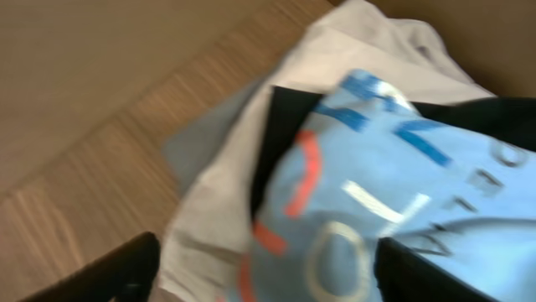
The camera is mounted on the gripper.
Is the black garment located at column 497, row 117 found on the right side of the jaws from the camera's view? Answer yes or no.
Yes

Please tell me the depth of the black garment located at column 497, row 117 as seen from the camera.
The scene depth at the black garment located at column 497, row 117 is 6.1 inches.

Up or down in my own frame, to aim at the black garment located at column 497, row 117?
To line up on the black garment located at column 497, row 117, the camera view shows the gripper should go up.

